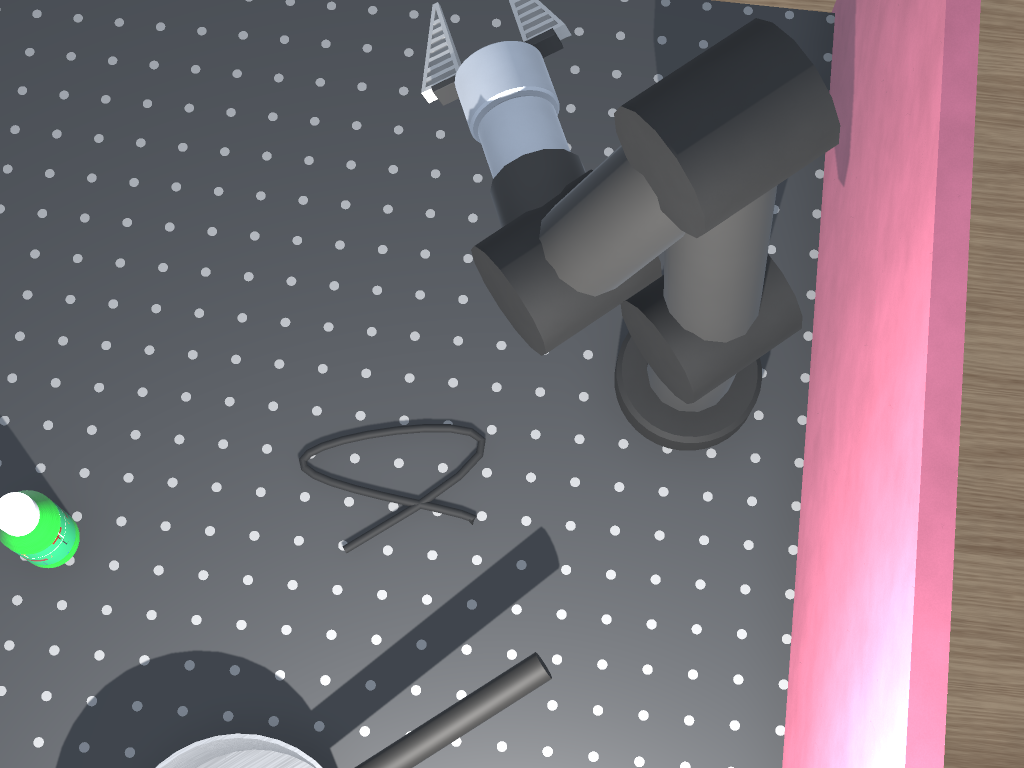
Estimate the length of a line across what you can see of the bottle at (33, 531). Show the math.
True span ≈ 4.5 cm
Edge pixels: (18, 554), (53, 502)
Apparent span = √((53 - 18)² + (554 - 502)²) = 63 px
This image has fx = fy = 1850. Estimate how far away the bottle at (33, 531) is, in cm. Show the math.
Depth = focal length × true span / apparent span = 1850 × 4.5 / 63 = 132.1 cm
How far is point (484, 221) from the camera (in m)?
1.502
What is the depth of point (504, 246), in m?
1.190
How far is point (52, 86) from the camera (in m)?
1.529
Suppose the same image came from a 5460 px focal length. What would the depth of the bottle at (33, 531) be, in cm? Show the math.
Depth = focal length × true span / apparent span = 5460 × 4.5 / 63 = 390.0 cm
